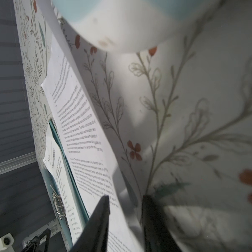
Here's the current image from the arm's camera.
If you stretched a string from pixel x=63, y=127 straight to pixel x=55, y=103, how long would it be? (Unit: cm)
3.8
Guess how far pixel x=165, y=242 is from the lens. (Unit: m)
0.060
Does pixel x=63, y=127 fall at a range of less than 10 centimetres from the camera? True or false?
false
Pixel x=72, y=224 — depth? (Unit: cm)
34.0
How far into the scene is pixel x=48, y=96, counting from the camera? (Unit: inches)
9.3
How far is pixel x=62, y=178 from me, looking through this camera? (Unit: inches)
12.4
